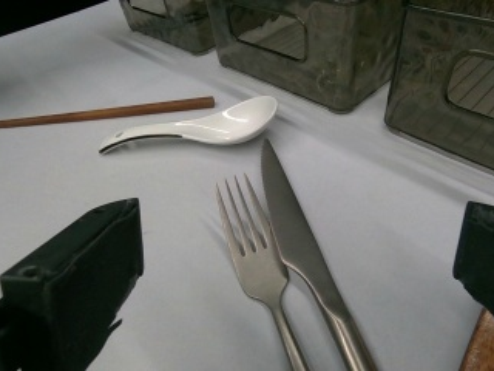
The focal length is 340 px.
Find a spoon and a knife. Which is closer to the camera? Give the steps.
Spoon: pixel (230, 127), depth ~ 22.6 cm
Knife: pixel (301, 254), depth ~ 16.2 cm
Depths: 16.2 < 22.6
Answer: knife
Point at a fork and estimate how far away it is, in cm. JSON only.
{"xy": [263, 274], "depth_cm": 15.9}
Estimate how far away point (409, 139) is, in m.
0.213
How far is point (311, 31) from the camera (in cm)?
21.6
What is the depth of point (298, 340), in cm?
13.8
